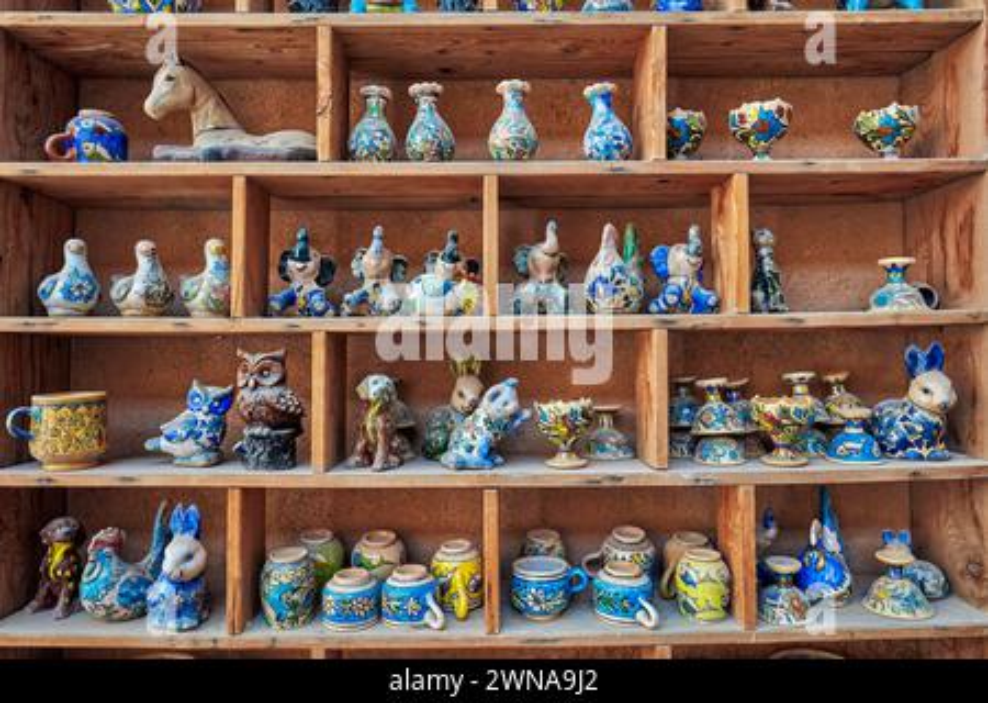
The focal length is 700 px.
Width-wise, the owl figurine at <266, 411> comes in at 0.07 metres.
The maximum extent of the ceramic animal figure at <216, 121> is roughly 0.20 metres.
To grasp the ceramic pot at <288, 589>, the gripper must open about 0.06 metres.
